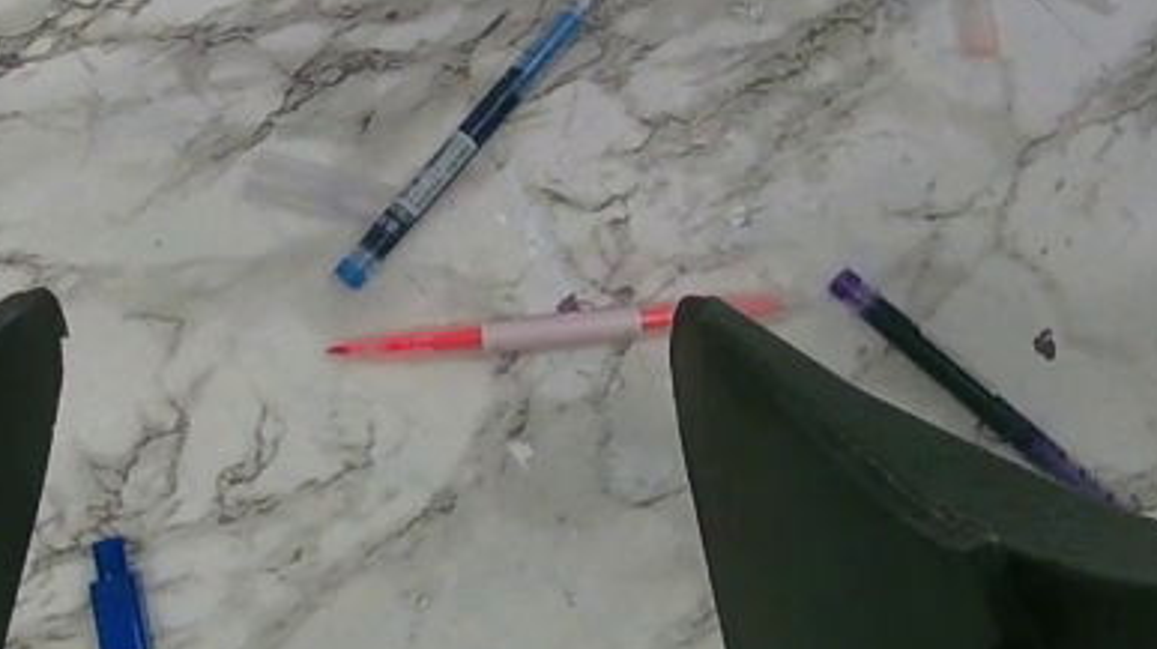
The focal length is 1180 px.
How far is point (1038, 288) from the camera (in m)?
0.373
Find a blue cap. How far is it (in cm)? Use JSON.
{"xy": [121, 620], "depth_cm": 32.1}
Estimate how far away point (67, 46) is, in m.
0.366
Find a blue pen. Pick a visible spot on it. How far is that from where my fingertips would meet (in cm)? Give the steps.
Where the fingertips would meet: pixel (366, 322), depth ≈ 14.9 cm
Blue pen: pixel (560, 37), depth ≈ 37.2 cm
Ahead = object depth - fingertip depth = 37.2 - 14.9 = 22.3 cm
Right of the fingertips ≈ 5.1 cm
Down from the fingertips ≈ -6.2 cm
Distance = sqrt(ahead^2 + right^2 + down^2) = sqrt(22.3^2 + 5.1^2 + (-6.2)^2) = 23.7 cm
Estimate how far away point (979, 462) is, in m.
0.090
